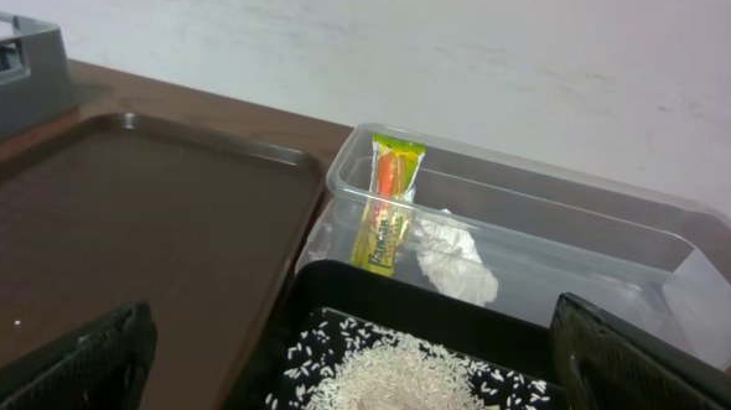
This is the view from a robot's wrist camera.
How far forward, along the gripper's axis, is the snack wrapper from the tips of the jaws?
10.2 inches.
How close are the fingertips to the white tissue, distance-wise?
9.9 inches.
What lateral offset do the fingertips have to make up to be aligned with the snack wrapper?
Right by 1.8 inches.
